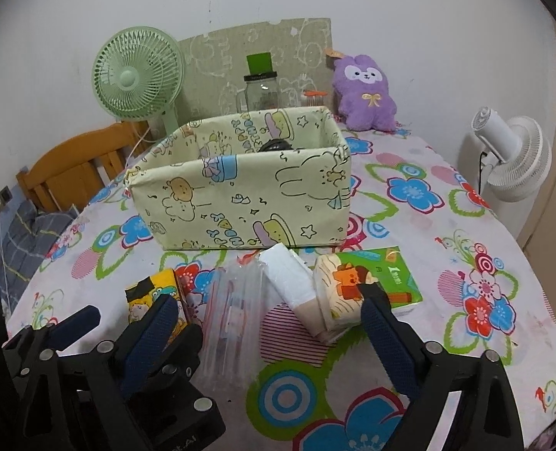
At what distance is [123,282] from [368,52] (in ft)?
2.305

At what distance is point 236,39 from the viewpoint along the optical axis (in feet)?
1.524

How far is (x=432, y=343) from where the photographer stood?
0.218 ft

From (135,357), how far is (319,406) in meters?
0.113

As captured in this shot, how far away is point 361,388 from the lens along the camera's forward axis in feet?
0.390

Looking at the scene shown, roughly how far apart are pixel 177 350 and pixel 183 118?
26.34 inches

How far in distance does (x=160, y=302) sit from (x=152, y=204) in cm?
12.5

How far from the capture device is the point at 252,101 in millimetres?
445

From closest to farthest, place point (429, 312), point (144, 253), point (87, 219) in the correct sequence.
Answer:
1. point (429, 312)
2. point (144, 253)
3. point (87, 219)

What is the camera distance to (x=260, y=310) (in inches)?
6.95

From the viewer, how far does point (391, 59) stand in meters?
0.466

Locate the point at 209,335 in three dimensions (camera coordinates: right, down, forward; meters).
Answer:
(-0.052, 0.084, 0.162)

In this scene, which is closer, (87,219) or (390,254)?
(390,254)

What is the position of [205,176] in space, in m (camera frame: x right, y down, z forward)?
(-0.055, -0.038, 0.173)

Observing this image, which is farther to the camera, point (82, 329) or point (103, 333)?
point (103, 333)

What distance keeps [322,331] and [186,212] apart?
14.6 cm

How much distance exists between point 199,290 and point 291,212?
0.346 ft

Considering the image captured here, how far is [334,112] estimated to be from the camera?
584 mm

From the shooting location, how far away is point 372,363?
131 millimetres

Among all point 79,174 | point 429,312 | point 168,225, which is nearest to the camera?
point 429,312

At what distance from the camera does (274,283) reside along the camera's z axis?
18.3 cm

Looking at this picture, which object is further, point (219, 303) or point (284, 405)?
point (219, 303)

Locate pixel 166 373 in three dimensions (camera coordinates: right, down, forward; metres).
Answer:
(-0.049, 0.066, 0.081)
